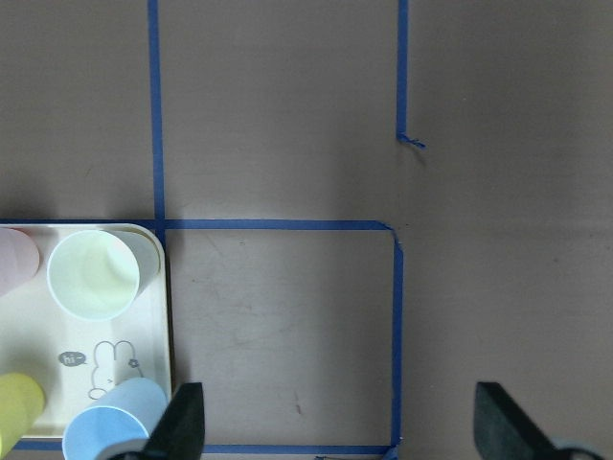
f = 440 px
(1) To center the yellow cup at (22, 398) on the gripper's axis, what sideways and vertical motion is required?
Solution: You'd move 29 cm left and 13 cm down.
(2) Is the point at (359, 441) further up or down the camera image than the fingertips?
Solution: In the camera image, the point at (359, 441) appears further down.
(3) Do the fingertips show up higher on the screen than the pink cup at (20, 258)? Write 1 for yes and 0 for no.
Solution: 0.
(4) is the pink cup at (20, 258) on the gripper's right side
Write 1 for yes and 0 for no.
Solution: 0
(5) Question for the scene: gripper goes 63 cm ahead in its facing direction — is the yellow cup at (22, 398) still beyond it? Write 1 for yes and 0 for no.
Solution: 0
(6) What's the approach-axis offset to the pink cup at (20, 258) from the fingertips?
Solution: Looks like 26 cm.
